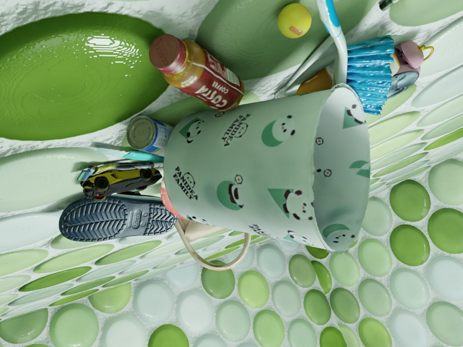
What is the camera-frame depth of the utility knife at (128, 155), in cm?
79.7
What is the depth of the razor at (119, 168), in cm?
80.2
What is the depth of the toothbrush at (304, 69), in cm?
70.6
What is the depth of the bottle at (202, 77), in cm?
55.9
